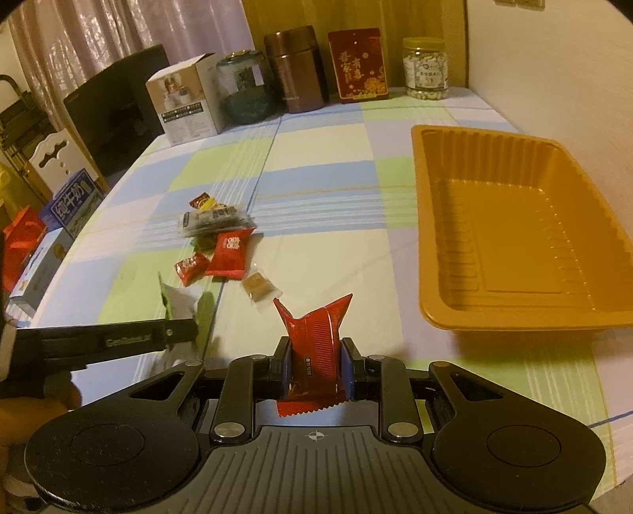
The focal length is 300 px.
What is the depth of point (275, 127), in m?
0.556
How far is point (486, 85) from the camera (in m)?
0.482
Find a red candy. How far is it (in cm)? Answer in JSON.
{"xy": [227, 263], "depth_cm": 30.1}
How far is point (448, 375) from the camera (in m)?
0.079
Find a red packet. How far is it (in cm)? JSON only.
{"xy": [315, 382], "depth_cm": 12.5}
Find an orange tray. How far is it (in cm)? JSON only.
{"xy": [524, 247], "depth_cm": 25.3}
